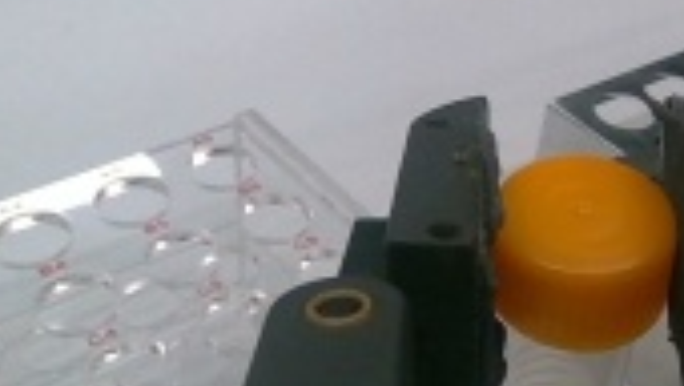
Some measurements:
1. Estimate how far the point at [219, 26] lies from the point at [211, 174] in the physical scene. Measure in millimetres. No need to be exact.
Roughly 211 millimetres.
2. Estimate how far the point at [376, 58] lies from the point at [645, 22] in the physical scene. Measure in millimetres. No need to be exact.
Roughly 156 millimetres.
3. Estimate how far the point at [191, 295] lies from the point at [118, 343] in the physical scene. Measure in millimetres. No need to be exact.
Roughly 18 millimetres.
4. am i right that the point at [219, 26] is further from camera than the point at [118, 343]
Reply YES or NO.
YES.
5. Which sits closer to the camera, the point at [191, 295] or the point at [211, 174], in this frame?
The point at [191, 295].
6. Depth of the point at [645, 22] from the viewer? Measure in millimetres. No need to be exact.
Roughly 451 millimetres.
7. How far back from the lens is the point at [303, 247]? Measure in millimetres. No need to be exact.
Roughly 208 millimetres.
